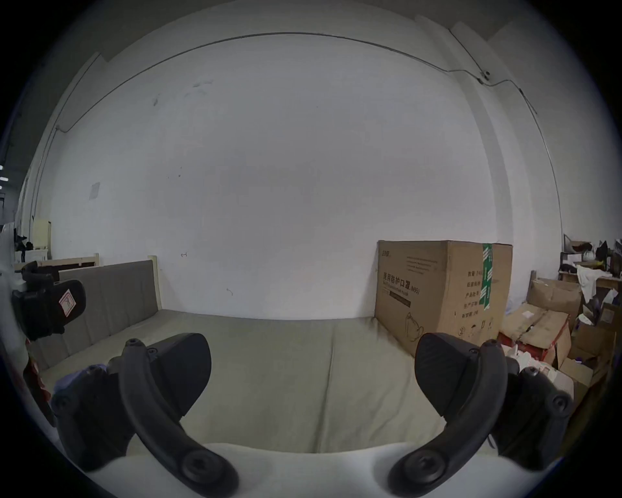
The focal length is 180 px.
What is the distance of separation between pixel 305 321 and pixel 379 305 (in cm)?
46.8

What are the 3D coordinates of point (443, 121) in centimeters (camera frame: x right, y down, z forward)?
(120.6, -116.4, 111.4)

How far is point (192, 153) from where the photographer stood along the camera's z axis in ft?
3.316

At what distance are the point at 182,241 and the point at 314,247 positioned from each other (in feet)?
2.864

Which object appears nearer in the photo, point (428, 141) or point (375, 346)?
point (375, 346)

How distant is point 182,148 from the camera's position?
100.1 cm

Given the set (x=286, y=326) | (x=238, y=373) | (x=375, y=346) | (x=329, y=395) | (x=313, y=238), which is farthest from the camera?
(x=313, y=238)

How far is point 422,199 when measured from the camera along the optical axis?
111.7cm

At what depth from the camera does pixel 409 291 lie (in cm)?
74.5

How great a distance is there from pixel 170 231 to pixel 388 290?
56.64 inches

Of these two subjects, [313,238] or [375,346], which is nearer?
[375,346]

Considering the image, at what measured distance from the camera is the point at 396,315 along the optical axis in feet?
2.787

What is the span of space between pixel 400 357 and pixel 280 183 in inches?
43.96

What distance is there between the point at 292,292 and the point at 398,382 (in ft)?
2.504

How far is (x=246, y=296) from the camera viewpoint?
106.8 centimetres

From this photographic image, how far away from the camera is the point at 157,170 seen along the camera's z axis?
990 mm

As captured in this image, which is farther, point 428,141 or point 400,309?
point 428,141

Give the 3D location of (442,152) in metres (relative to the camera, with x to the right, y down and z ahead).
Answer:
(1.072, -0.787, 1.115)

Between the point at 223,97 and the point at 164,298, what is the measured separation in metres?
1.581

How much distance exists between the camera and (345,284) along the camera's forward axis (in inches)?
43.74

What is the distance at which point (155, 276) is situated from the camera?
98.2cm

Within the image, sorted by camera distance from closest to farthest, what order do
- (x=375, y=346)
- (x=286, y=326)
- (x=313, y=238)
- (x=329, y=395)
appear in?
(x=329, y=395) < (x=375, y=346) < (x=286, y=326) < (x=313, y=238)

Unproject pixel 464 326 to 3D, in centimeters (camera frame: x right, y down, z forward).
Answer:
(61.9, 30.8, 52.7)
